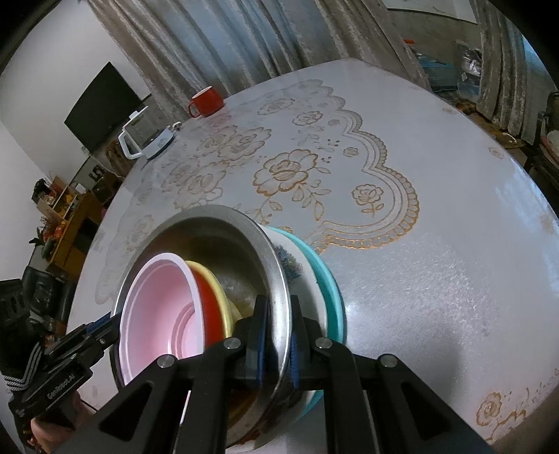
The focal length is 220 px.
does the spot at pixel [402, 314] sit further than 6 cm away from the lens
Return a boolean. true
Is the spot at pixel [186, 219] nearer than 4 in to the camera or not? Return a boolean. false
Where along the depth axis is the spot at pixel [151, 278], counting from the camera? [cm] 14.4 cm
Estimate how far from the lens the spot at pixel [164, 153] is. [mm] 585 mm
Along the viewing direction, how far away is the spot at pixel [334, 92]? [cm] 36.6 cm
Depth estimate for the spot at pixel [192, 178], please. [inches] 14.8 in
